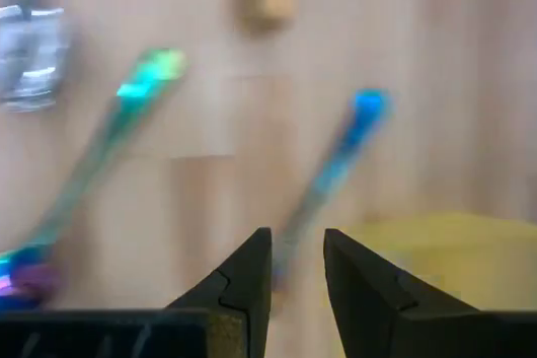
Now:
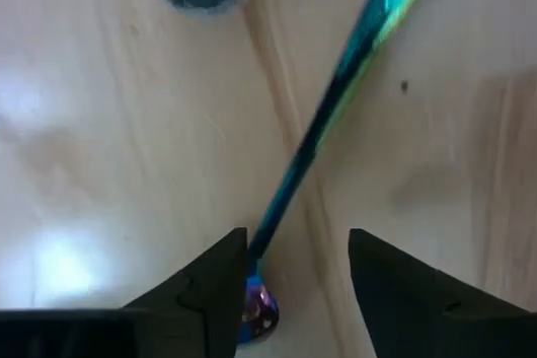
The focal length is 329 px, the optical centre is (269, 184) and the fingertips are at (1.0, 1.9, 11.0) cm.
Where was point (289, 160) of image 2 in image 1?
[64, 178]
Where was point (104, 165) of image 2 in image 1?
out of view
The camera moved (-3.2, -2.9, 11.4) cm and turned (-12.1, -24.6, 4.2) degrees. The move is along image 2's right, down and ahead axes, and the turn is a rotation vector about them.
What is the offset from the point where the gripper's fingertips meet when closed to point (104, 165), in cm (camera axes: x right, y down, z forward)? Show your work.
Match in image 1: out of view, so can't triangulate
Depth by eye ≈ 13.0 cm
Right of the camera = (x − centre x) × depth ÷ focal length = (104 − 269) × 13.0 ÷ 329 = -6.5 cm
Down from the camera = (y − centre y) × depth ÷ focal length = (165 − 184) × 13.0 ÷ 329 = -0.8 cm
Offset = (right, down, depth) − fingertips = (-6.5, -0.8, 13.0) − (1.0, 1.9, 11.0) = (-7.5, -2.7, 2.0) cm
If I closed now, would that point be between the fingertips? no
